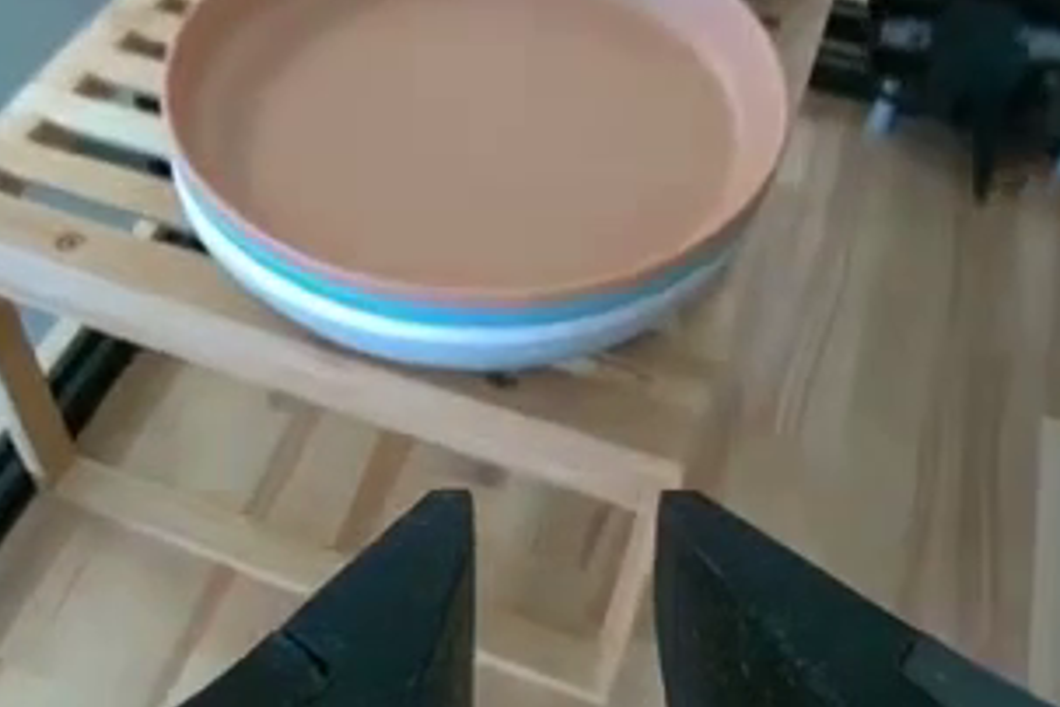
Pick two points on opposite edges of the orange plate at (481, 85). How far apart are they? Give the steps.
Physical span ≈ 18.3 cm
Edge pixels: (165, 93), (787, 118)
Span in pixels = √((787 - 165)² + (118 - 93)²) = 623 px
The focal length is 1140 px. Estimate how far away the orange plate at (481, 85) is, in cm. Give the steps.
Depth = focal length × physical span / span in pixels = 1140 × 18.3 / 623 = 33.5 cm
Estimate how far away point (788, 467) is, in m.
0.508
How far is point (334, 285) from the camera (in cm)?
28.7
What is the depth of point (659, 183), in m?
0.337
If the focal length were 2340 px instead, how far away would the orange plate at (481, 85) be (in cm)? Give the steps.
Depth = focal length × physical span / span in pixels = 2340 × 18.3 / 623 = 68.7 cm
